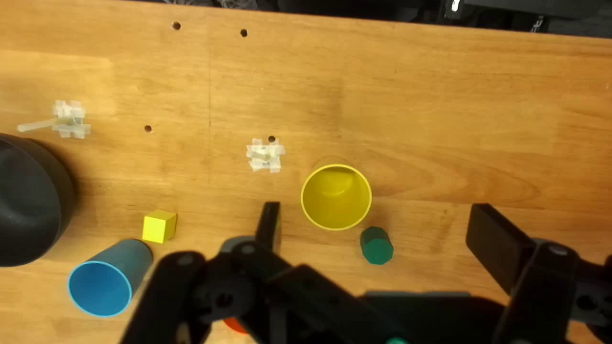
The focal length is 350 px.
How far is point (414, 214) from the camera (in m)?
0.477
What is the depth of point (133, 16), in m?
0.417
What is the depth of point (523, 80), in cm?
42.5
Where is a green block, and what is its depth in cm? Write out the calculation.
Location: (377, 247)
Endpoints: (368, 227), (383, 263)
Size in pixels = √((383 - 368)² + (263 - 227)²) = 39 px
True size ≈ 5.0 cm
Depth = focal length × true size / size in pixels = 350 × 5.0 / 39 = 44.9 cm
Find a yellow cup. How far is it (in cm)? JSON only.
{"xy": [336, 191], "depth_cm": 46.8}
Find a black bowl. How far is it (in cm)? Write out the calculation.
Location: (37, 190)
Endpoints: (37, 144), (37, 258)
Size in pixels = 258 - 144 = 114 px
True size ≈ 14.3 cm
Depth = focal length × true size / size in pixels = 350 × 14.3 / 114 = 43.9 cm
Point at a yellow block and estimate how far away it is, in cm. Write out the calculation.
Location: (160, 220)
Endpoints: (157, 242), (161, 210)
Size in pixels = √((161 - 157)² + (242 - 210)²) = 32 px
True size ≈ 4.2 cm
Depth = focal length × true size / size in pixels = 350 × 4.2 / 32 = 45.9 cm
